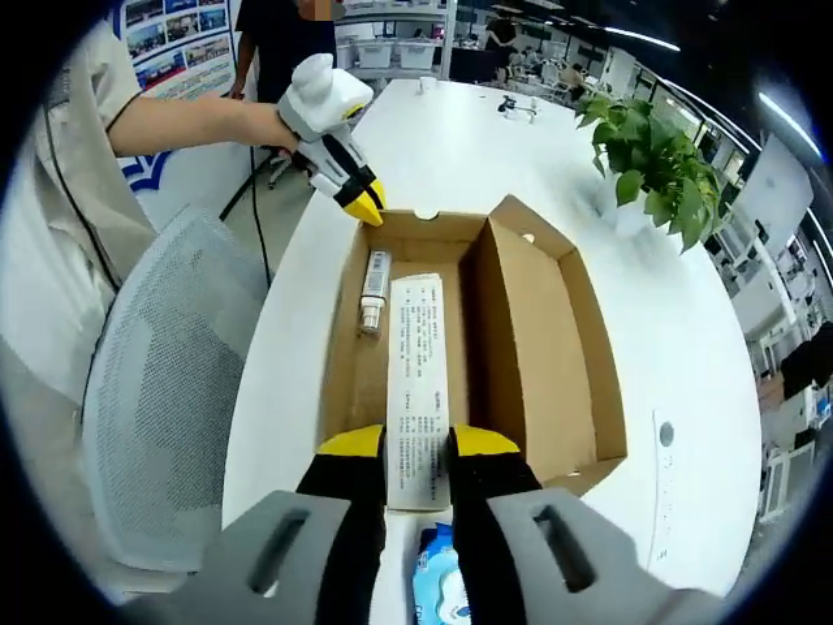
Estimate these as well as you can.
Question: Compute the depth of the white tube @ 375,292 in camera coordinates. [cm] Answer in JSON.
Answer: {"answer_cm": 31.5}

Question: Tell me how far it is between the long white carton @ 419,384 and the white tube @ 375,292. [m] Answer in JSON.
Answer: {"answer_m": 0.208}

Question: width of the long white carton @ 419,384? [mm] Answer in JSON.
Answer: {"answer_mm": 27}

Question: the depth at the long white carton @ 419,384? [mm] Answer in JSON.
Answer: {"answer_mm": 120}

